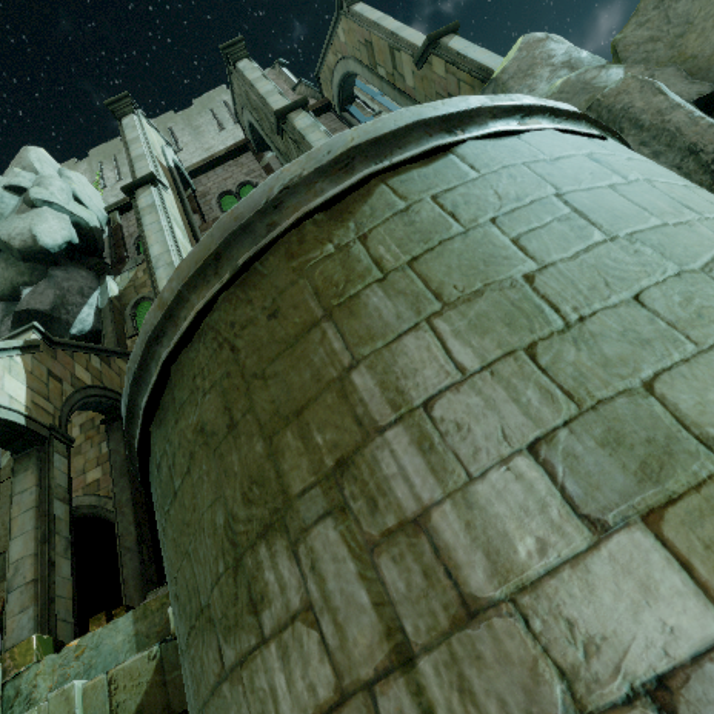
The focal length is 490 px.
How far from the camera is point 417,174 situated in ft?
9.92

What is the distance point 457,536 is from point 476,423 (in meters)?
0.44

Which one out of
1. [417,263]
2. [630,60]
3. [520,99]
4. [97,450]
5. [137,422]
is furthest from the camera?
[97,450]

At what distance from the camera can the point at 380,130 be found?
10.6ft

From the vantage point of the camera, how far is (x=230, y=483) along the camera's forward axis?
2.65 meters

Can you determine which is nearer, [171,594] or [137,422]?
[171,594]

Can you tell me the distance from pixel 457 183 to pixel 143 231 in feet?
32.2

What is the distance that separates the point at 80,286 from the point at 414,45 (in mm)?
13886

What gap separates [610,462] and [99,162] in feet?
114

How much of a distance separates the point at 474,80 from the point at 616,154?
999cm

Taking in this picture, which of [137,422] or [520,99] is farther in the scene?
[137,422]

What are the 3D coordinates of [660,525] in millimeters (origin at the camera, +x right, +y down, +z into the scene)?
(971, 538, 1629)

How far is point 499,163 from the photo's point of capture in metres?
2.97

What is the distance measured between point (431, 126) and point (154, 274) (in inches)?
317

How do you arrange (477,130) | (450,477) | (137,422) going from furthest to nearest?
(137,422)
(477,130)
(450,477)

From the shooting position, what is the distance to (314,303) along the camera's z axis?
2.72 m

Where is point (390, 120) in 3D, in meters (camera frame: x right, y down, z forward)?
(0.22, -1.58, 3.28)

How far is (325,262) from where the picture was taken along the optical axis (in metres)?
2.83

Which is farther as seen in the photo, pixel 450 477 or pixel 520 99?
pixel 520 99

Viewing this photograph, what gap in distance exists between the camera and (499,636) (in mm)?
1639

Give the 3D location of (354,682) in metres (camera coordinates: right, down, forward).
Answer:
(-0.01, 1.19, 1.82)

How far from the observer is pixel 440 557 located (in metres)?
1.84

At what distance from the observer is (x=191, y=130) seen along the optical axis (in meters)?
28.9
